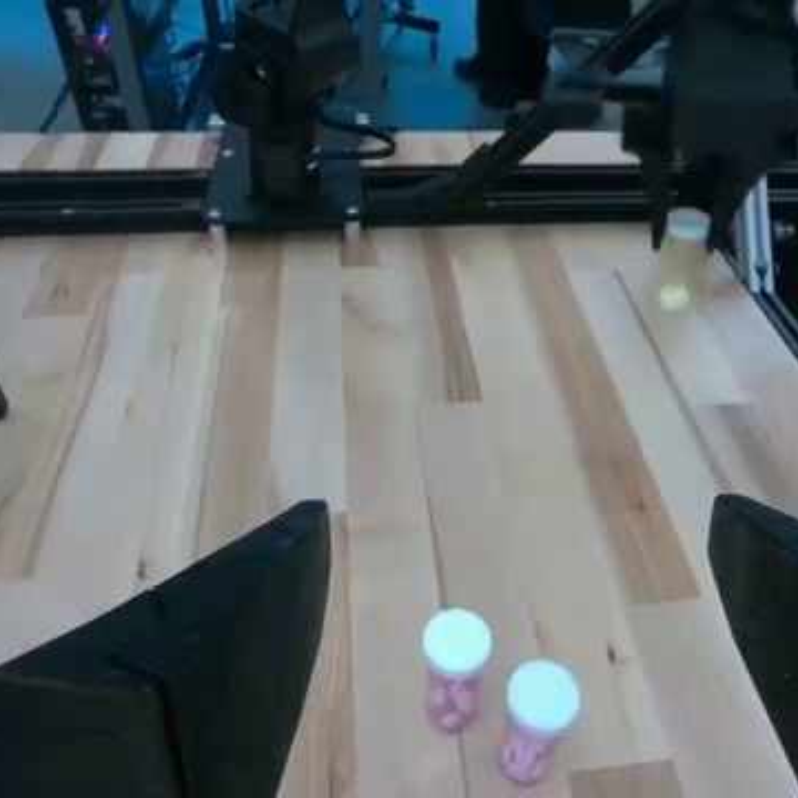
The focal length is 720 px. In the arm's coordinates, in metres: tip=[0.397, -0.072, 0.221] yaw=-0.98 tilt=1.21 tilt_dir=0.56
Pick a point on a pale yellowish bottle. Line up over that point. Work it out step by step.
Pale yellowish bottle: at (686, 229)
Spot straight below the gripper: below the picture
Error right in the picture ≈ 0.132 m
Error up in the picture ≈ 0.314 m
Picture right, in the arm's axes = (cos(yaw), sin(yaw)) = (cos(-0.98), sin(-0.98)) = (0.557, -0.830)
Picture up, in the arm's axes = (-sin(yaw), cos(yaw)) = (0.830, 0.557)
Move = error right × picture right + error up × picture up = 0.132 × (0.557, -0.830) + 0.314 × (0.830, 0.557) = (0.334, 0.065) m
Target = tip + move = (0.397, -0.072) + (0.334, 0.065) = (0.731, -0.007) m
Length of the move = √(0.334² + 0.065²) = 0.340 m
Lined up before the move (within 0.02 m)? 0.340 ≥ 0.02, so no
